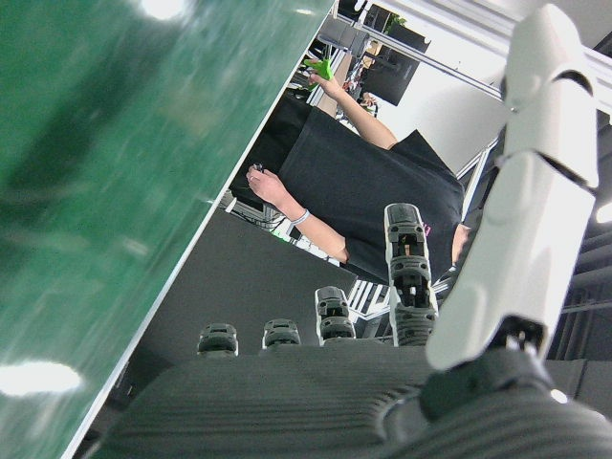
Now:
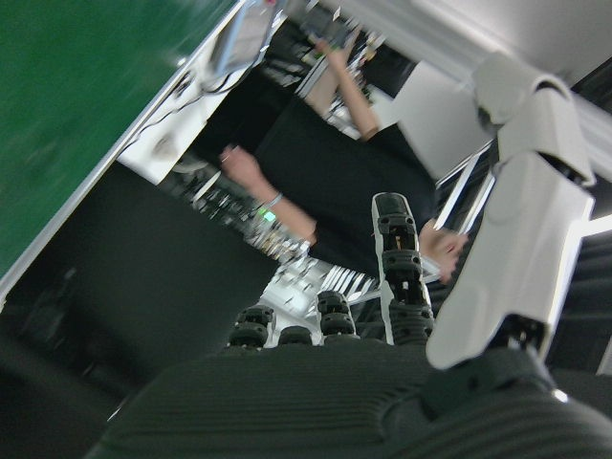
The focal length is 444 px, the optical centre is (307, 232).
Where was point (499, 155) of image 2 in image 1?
on the gripper
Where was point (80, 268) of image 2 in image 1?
hidden
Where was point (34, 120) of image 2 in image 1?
[181, 183]
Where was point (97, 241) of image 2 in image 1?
hidden
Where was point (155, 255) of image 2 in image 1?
[208, 305]
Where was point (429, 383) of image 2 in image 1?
on the gripper
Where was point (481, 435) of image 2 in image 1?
on the gripper
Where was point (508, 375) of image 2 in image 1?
on the gripper
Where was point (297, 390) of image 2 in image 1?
on the gripper
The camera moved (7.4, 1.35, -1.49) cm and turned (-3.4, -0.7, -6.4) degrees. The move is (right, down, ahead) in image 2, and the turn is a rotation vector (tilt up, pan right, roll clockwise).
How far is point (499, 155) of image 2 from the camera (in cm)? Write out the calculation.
Same point in image 1: it moves with the camera, so can't triangulate
Depth ≈ 8.2 cm
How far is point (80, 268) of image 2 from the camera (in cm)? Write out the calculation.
Same point in image 1: hidden, so can't triangulate
Depth ≈ 59.6 cm
